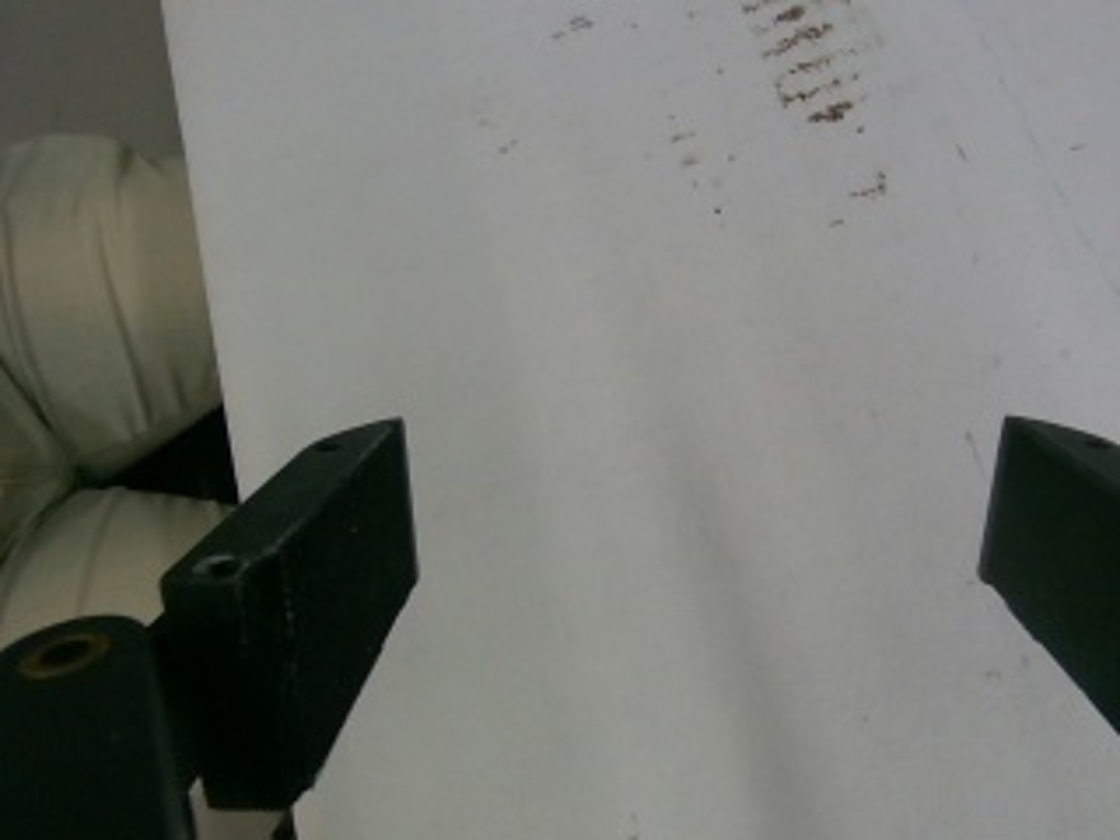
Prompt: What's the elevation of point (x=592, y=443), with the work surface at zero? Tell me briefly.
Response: Measured up from the work surface, point (x=592, y=443) is at 0.0 cm.

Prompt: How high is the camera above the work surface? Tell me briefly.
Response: The camera is 24.1 cm above the work surface.

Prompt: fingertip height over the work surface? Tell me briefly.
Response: The fingertips are 13.1 cm off the work surface.

